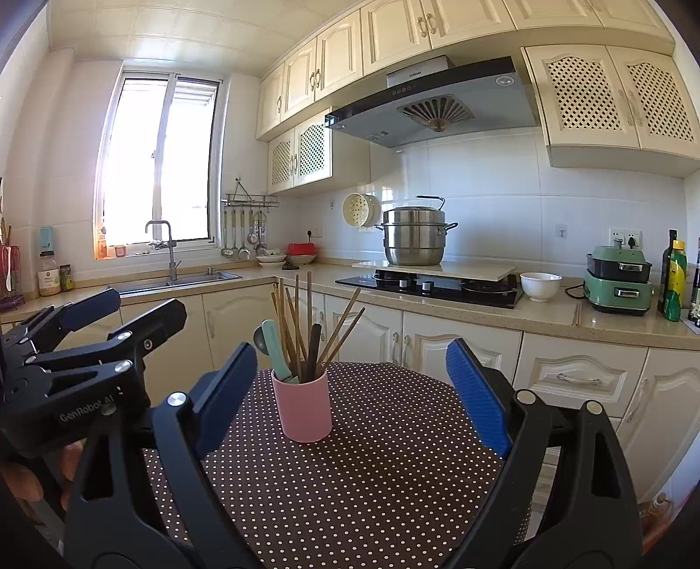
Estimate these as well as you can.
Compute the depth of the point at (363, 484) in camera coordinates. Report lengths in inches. 10.1 in
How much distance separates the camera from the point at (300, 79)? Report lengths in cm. 137.9 cm
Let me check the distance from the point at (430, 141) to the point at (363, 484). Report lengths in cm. 150.2 cm
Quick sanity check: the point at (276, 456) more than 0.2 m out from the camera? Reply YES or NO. YES
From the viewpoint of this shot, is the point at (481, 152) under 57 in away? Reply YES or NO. YES
